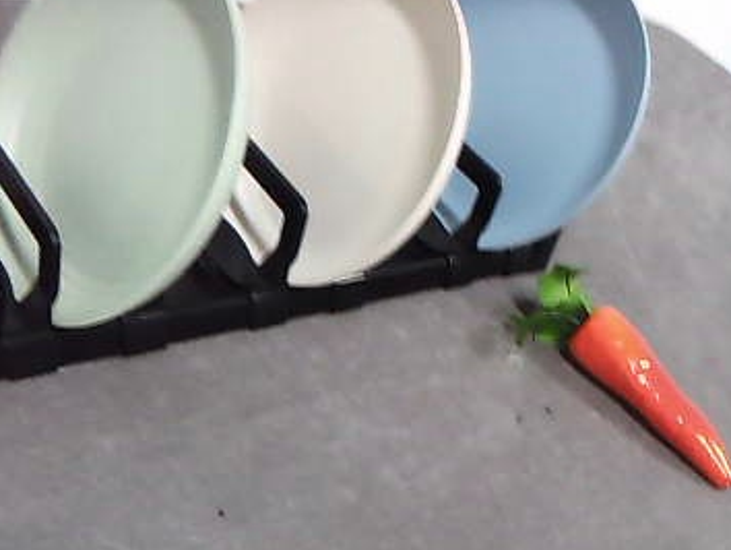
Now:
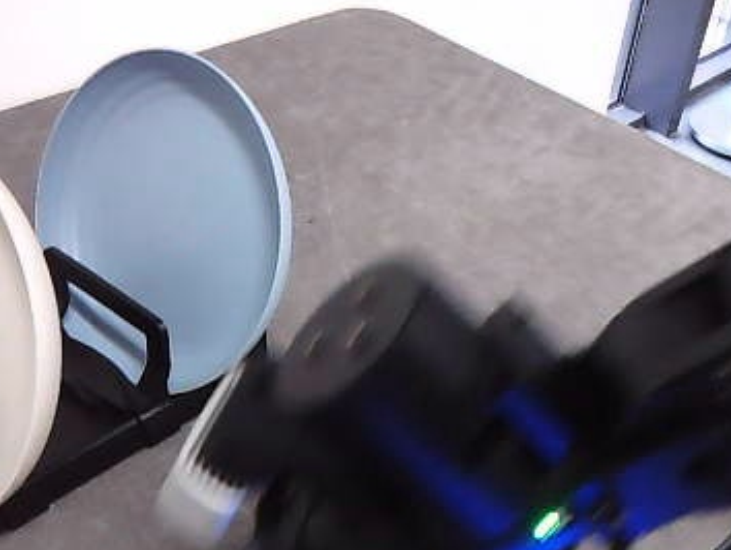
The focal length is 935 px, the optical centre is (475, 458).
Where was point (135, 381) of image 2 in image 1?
[452, 231]
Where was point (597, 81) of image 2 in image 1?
out of view
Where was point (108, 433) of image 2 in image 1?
[418, 263]
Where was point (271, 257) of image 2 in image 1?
[611, 147]
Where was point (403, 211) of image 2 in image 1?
[669, 181]
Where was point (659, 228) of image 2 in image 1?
out of view
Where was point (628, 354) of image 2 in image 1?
moved
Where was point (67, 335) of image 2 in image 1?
hidden
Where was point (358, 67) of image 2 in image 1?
hidden
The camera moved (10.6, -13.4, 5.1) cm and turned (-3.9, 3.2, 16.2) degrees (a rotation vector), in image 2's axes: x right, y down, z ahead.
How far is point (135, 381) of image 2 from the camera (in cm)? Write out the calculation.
Same point in image 1: (452, 231)
Lens distortion: small
With the camera's turn undone = (452, 231) rotated by (3.9, -3.2, -16.2) degrees = (326, 185)
Disparity in y = 185 - 381 = -196 px
Pixels from centre = 185 - 458 = -273 px
Depth = (focal length · move down - pixels from centre · move ahead) / disparity = (935 · (-13.4) - (-273) · 5.1) / (-196) = (-12529 - (-1392.3)) / (-196) = -11136.7 / (-196) = 56.8 cm
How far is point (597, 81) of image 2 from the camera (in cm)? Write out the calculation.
Same point in image 1: out of view, so can't triangulate
Estimated depth ≈ 166.5 cm
